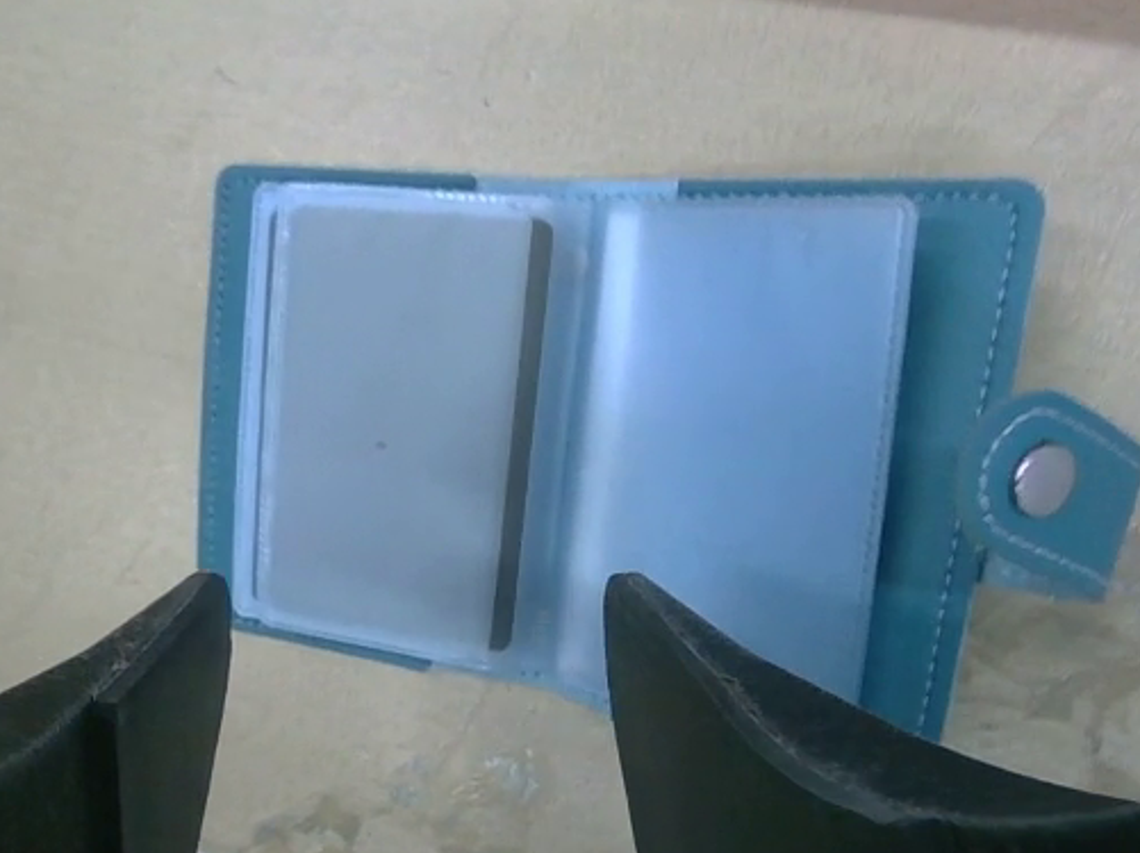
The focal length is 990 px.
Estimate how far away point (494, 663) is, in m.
0.204
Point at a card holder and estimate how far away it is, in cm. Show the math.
Location: (558, 381)
Edge pixels: (597, 704), (629, 182)
Size in pixels = √((629 - 597)² + (704 - 182)²) = 523 px
Real size ≈ 10.3 cm
Depth = focal length · real size / size in pixels = 990 · 10.3 / 523 = 19.5 cm
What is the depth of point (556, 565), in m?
0.199
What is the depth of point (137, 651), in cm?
10.9
